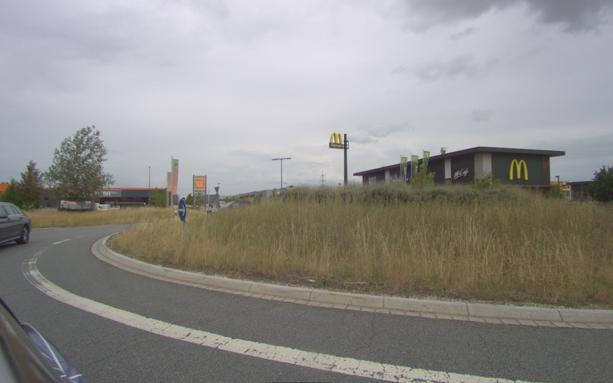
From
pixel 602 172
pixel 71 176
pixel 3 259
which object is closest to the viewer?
pixel 3 259

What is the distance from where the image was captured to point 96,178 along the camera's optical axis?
3843 centimetres

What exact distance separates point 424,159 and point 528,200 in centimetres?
4298

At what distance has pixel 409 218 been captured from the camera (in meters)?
9.33

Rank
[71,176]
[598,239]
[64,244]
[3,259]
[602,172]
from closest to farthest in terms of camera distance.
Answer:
[598,239] < [3,259] < [64,244] < [71,176] < [602,172]

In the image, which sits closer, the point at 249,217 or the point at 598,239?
the point at 598,239

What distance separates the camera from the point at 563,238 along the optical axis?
6843 mm

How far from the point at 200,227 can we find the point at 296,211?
3.58 meters

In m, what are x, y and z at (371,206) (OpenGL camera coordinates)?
(2.38, -0.53, -10.91)

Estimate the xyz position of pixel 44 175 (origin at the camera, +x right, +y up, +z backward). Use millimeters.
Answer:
(-29521, 1631, -36615)

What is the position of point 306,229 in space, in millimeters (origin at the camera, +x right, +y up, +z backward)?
(117, -1066, -8834)

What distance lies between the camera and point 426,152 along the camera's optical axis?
52.5m

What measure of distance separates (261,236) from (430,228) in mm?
4516

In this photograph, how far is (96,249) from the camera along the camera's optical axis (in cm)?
945

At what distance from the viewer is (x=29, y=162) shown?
39.0 meters

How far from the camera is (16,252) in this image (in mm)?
9217

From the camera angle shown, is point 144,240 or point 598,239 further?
point 144,240

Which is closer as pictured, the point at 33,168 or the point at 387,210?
the point at 387,210

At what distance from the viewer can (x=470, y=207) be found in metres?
9.61

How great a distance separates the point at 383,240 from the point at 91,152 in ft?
140

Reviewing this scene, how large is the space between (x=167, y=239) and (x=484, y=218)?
9520 millimetres

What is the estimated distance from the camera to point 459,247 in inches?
265

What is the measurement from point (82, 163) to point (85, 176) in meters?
3.12
